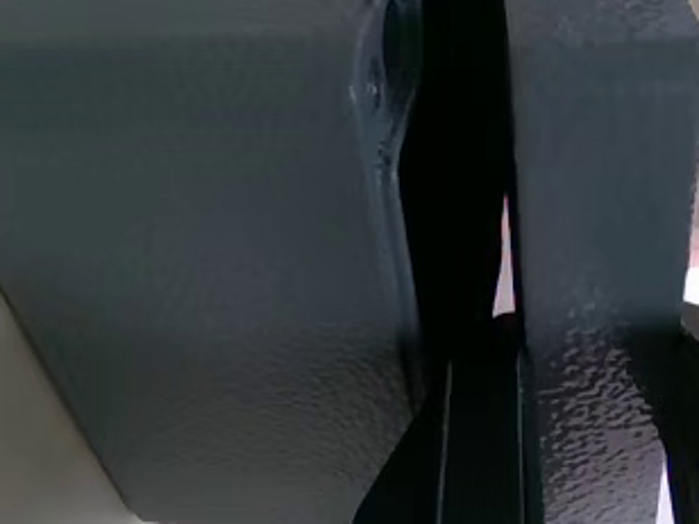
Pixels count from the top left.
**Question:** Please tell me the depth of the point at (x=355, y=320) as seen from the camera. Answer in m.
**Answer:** about 0.085m

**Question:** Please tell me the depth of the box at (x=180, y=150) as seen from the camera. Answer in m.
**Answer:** about 0.076m

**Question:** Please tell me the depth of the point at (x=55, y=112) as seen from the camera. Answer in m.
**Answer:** about 0.075m

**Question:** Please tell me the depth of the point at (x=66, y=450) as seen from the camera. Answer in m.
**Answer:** about 0.110m

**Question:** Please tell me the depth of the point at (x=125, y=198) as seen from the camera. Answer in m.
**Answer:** about 0.080m

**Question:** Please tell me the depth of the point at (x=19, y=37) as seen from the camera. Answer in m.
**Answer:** about 0.075m

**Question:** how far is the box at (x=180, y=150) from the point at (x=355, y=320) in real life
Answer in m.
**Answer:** about 0.023m

